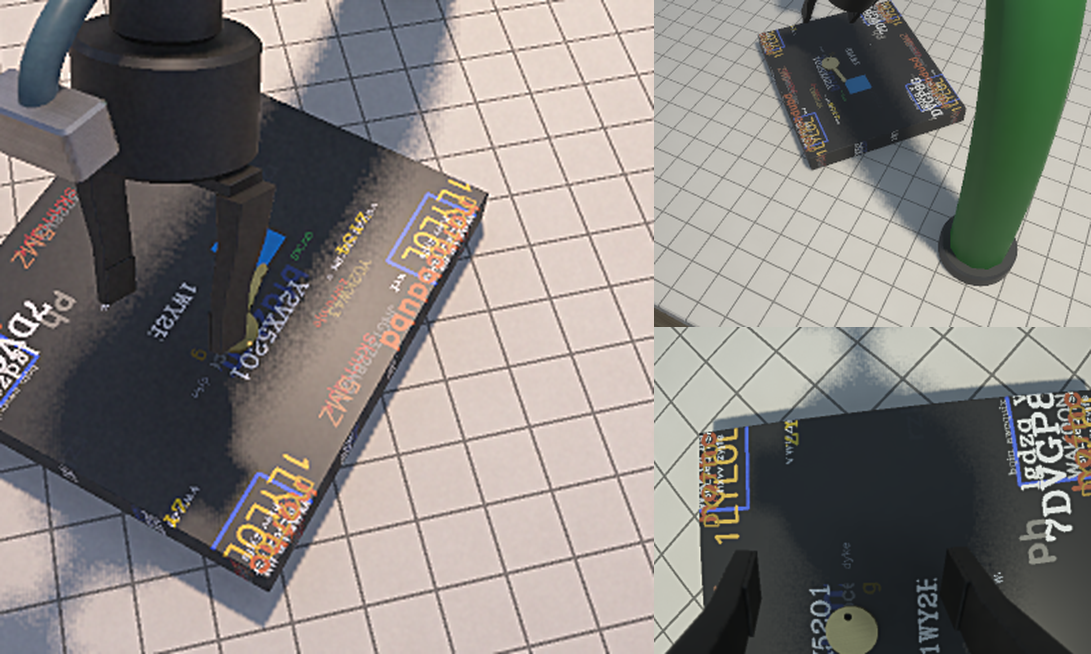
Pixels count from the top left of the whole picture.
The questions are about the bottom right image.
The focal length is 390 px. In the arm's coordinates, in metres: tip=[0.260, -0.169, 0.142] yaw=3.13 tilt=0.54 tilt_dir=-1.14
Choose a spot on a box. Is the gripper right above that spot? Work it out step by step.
Box: at (885, 553)
Spot straight below the gripper: (874, 562)
Offset right in the picture ≈ 0.005 m
Offset up in the picture ≈ 0.004 m
Picture right, in the arm's axes = (cos(yaw), sin(yaw)) = (cos(3.13), sin(3.13)) = (-1.000, 0.012)
Picture up, in the arm's axes = (-sin(yaw), cos(yaw)) = (-0.012, -1.000)
Move = offset right × picture right + offset up × picture up = 0.005 × (-1.000, 0.012) + 0.004 × (-0.012, -1.000) = (-0.005, -0.004) m
New position = tip + move = (0.260, -0.169) + (-0.005, -0.004) = (0.255, -0.173) m
Length of the move = √((-0.005)² + (-0.004)²) = 0.006 m
Lined up (within 0.02 m)? 0.006 < 0.02, so yes
